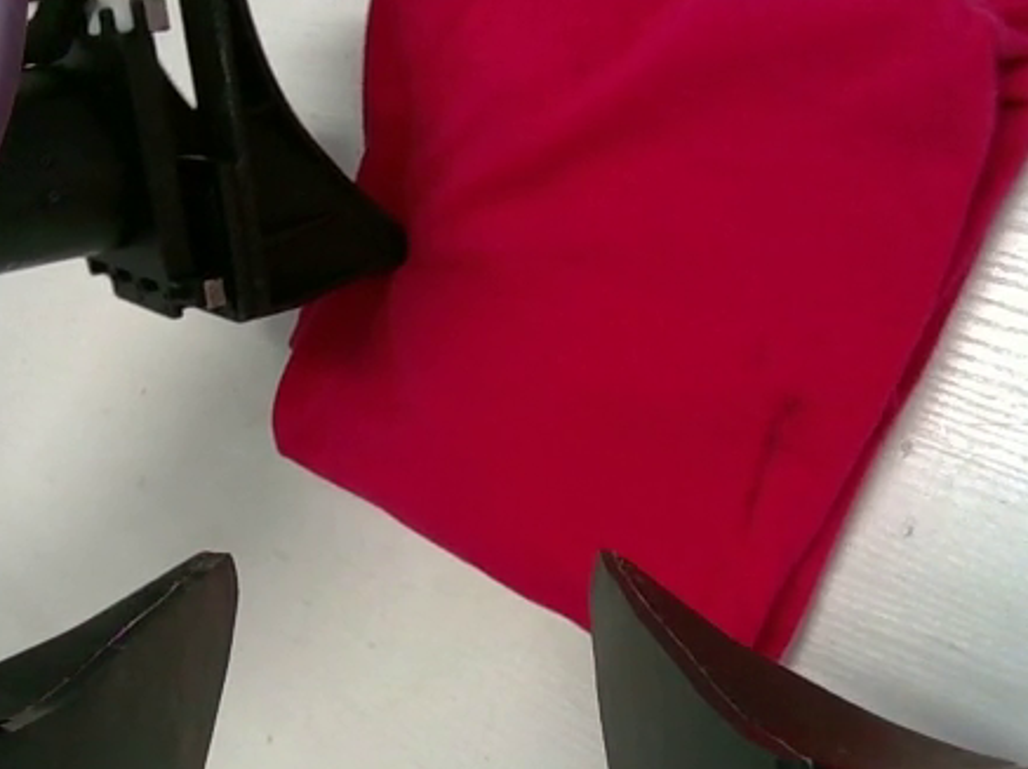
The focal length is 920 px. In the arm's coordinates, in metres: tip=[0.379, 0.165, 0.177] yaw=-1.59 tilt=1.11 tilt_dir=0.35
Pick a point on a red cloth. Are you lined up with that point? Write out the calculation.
Red cloth: at (697, 177)
Going straight down, the gripper lands at: (727, 572)
Offset right in the picture ≈ -0.002 m
Offset up in the picture ≈ 0.118 m
Picture right, in the arm's axes = (cos(yaw), sin(yaw)) = (cos(-1.59), sin(-1.59)) = (-0.019, -1.000)
Picture up, in the arm's axes = (-sin(yaw), cos(yaw)) = (1.000, -0.019)
Move = offset right × picture right + offset up × picture up = -0.002 × (-0.019, -1.000) + 0.118 × (1.000, -0.019) = (0.118, 0.000) m
New position = tip + move = (0.379, 0.165) + (0.118, 0.000) = (0.497, 0.165) m
Length of the move = √(0.118² + 0.000²) = 0.118 m
Lined up (within 0.02 m)? 0.118 ≥ 0.02, so no
